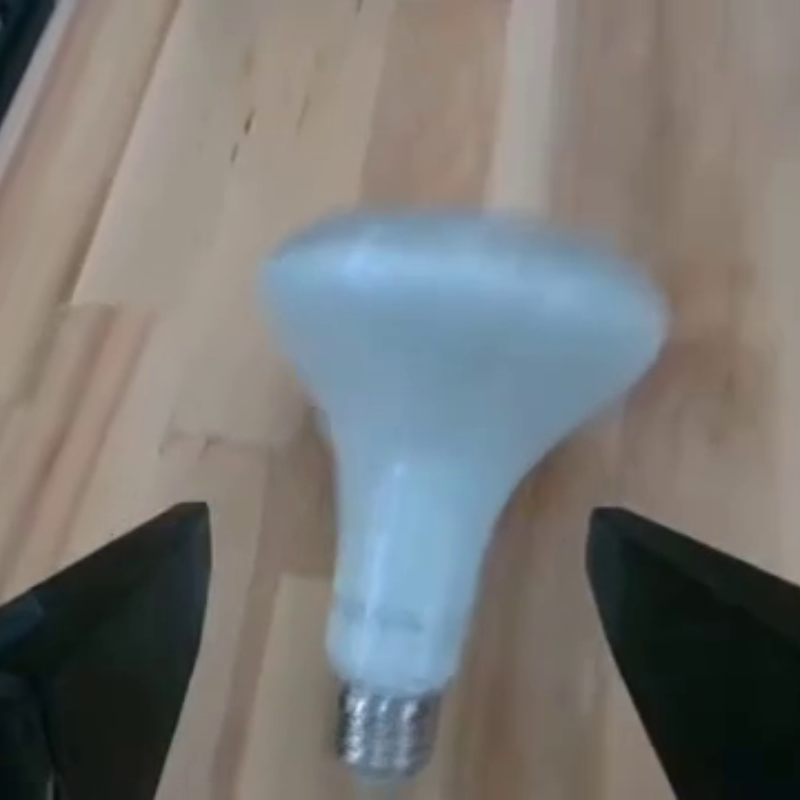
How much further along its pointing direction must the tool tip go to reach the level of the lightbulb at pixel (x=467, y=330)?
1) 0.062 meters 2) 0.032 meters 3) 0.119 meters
2
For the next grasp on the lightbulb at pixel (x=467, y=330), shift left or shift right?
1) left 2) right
2
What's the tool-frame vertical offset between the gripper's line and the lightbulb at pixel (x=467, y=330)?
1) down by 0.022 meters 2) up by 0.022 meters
2
